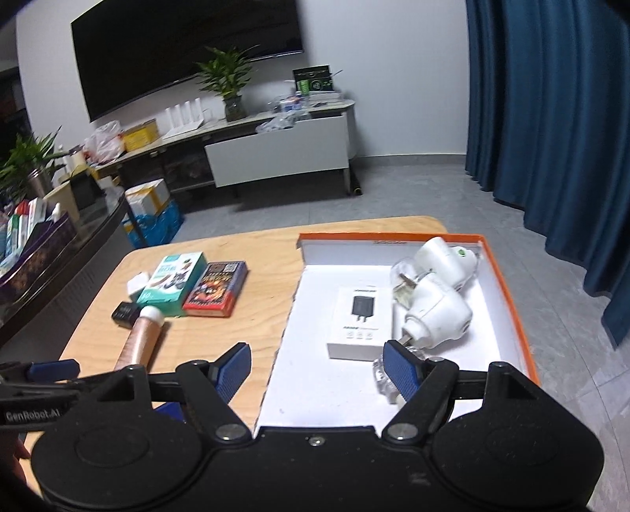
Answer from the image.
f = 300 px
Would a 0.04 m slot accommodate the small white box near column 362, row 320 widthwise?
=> no
